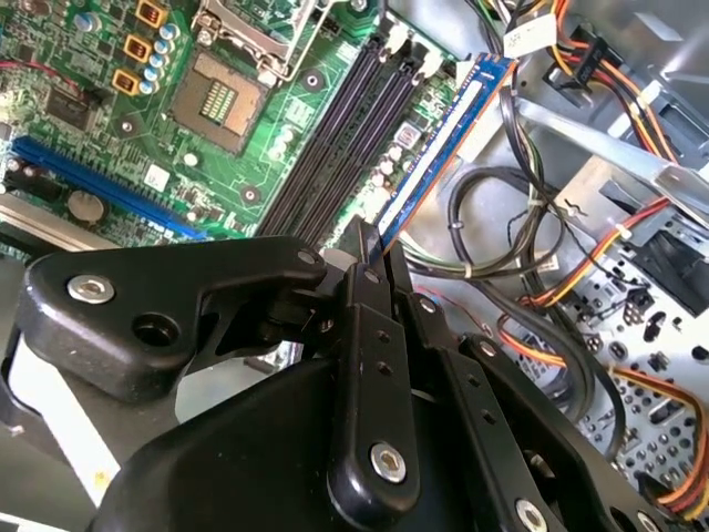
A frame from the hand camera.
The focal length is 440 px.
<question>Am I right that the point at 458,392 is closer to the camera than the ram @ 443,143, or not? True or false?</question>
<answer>true</answer>
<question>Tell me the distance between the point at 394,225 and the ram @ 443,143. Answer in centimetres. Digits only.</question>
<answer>3.2</answer>
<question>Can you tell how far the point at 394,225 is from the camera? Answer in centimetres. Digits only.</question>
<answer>15.2</answer>
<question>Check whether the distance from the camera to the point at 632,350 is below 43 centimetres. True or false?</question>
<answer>true</answer>
